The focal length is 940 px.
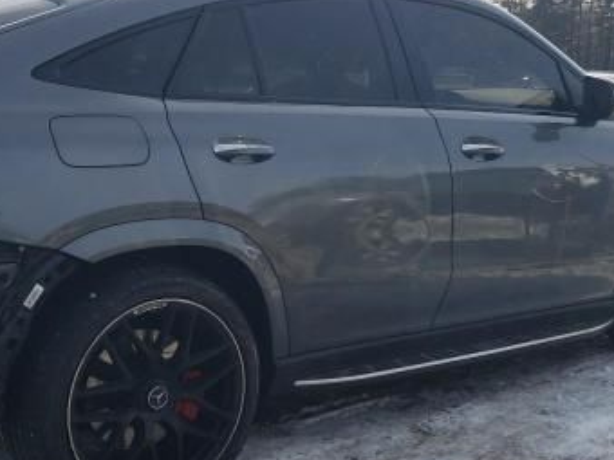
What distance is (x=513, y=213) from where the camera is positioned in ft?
12.8

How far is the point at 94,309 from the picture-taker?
2747mm

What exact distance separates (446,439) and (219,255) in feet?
4.19

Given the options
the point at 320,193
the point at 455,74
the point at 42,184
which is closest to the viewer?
the point at 42,184

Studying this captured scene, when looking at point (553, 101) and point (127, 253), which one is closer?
point (127, 253)

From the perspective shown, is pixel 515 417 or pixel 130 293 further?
pixel 515 417

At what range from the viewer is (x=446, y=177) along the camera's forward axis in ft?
12.0

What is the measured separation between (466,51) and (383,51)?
480 millimetres

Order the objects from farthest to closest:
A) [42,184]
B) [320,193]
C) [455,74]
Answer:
[455,74] > [320,193] > [42,184]

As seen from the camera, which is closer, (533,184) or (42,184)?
(42,184)

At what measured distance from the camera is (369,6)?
12.2 feet

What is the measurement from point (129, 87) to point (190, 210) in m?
0.43

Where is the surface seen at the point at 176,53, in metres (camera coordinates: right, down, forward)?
(-0.43, -0.58, 3.10)

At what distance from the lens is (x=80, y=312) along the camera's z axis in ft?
8.98

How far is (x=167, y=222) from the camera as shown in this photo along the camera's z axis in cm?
288

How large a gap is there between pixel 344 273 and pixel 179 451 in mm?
865

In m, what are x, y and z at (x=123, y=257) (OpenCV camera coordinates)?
(-0.57, 0.08, 2.88)

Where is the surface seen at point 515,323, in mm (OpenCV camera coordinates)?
(881, 401, 4072)

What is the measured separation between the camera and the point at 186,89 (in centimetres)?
306

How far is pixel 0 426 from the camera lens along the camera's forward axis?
285 centimetres

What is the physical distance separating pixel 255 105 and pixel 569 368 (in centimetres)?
231

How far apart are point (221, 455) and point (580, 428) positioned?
1.56 m

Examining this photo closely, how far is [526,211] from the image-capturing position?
3.96 meters
